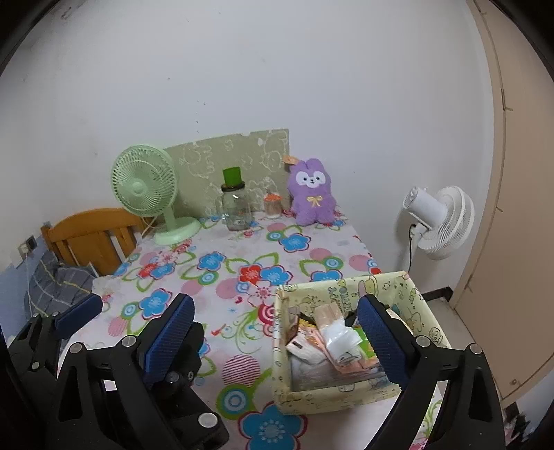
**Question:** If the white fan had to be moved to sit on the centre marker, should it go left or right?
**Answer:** left

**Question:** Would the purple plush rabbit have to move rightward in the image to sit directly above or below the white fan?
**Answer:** yes

